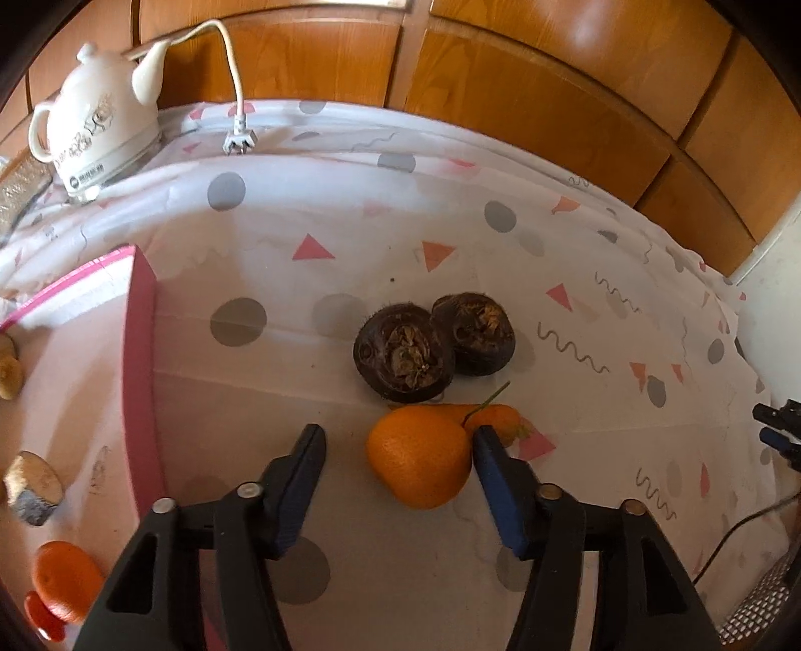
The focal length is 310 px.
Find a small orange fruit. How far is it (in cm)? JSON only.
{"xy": [418, 450], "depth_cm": 9.9}
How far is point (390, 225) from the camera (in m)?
0.204
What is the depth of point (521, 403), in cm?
15.7
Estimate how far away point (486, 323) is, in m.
0.147
